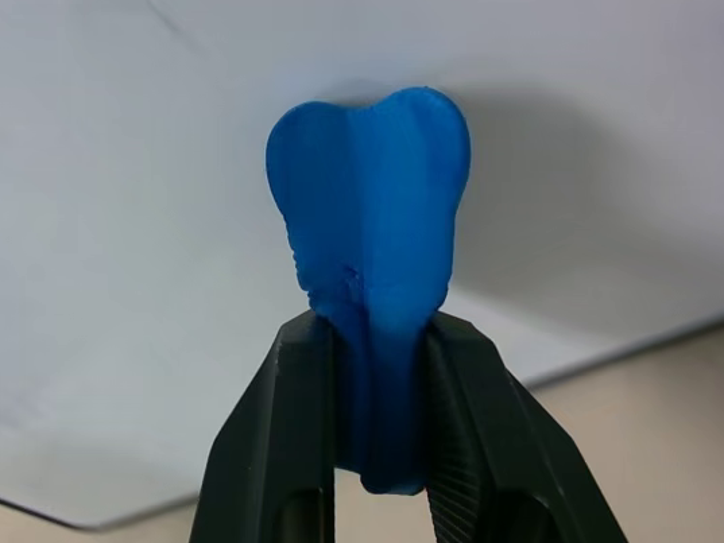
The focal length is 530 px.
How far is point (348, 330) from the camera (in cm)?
8.4
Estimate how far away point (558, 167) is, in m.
0.100
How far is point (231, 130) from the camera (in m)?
0.096
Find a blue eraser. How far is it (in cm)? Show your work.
Pixel: (367, 181)
Edge pixels: (368, 107), (368, 489)
Size in pixels = 489 - 107 = 382 px
True size ~ 6.1 cm
Depth = focal length * true size / size in pixels = 530 * 6.1 / 382 = 8.5 cm
